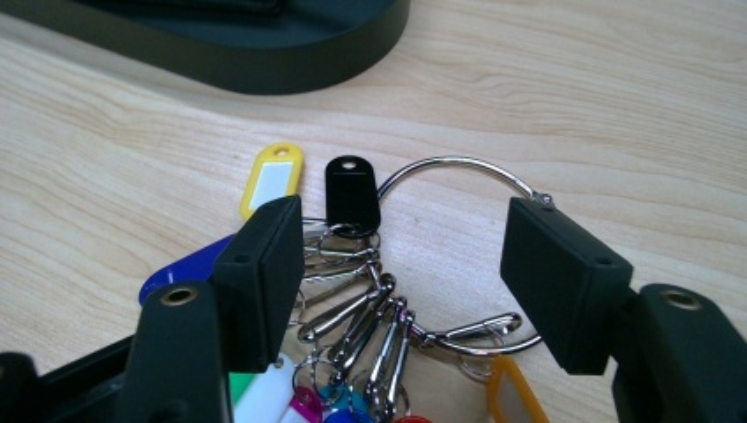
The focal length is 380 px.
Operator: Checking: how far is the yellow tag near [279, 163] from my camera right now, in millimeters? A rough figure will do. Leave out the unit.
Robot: 167
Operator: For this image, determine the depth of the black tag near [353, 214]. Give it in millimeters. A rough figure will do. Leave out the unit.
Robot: 150
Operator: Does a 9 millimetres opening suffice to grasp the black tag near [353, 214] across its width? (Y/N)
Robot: N
